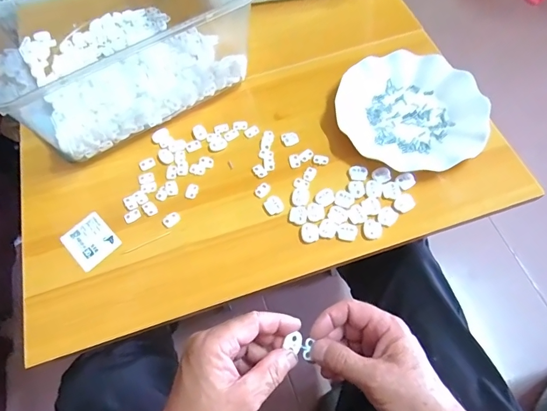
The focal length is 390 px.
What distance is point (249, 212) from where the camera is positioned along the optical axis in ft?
1.50

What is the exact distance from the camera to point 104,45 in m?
0.60

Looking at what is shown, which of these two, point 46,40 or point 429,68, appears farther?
point 46,40

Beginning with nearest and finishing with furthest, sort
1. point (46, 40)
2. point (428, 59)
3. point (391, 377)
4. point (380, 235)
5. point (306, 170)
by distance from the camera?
1. point (391, 377)
2. point (380, 235)
3. point (306, 170)
4. point (428, 59)
5. point (46, 40)

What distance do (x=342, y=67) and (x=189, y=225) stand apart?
290mm

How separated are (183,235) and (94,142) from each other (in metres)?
0.17

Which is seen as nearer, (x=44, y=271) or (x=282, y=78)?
(x=44, y=271)

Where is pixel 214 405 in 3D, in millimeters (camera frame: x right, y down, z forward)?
(-43, 145, 281)

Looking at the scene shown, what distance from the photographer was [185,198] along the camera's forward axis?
1.544 ft

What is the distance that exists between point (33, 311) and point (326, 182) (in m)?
0.35

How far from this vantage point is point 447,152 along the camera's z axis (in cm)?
45.9

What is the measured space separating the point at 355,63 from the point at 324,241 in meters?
0.25

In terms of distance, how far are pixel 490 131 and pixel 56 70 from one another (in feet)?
1.96

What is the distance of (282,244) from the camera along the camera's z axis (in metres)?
0.44

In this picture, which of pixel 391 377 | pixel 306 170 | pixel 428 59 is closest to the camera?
pixel 391 377

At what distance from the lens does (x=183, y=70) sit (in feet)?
1.79

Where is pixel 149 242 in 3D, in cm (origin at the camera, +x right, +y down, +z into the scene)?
(-14.4, 4.3, 44.7)

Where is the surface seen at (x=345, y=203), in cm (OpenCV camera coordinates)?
(8.5, -0.3, 45.2)

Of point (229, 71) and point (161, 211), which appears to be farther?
point (229, 71)

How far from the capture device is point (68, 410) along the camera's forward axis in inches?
17.40

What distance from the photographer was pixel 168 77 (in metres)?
0.54

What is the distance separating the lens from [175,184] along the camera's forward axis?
0.48 meters

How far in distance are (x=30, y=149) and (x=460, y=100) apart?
56.8 cm
